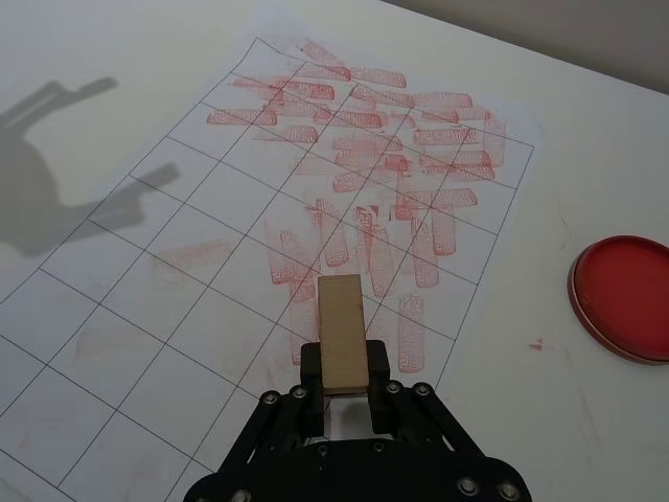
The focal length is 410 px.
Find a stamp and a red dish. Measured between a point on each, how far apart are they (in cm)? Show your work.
Stamp: at (342, 348), depth ≈ 16.6 cm
Red dish: at (620, 299), depth ≈ 20.5 cm
Difference in the image plane ≈ 14.2 cm
Depth difference = 20.5 − 16.6 = 3.9 cm
Distance = √(difference in the image plane² + depth difference²) = √(14.2² + 3.9²) = 14.7 cm
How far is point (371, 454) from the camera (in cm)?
10.8
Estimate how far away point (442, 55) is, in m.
0.265
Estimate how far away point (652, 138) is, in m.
0.251
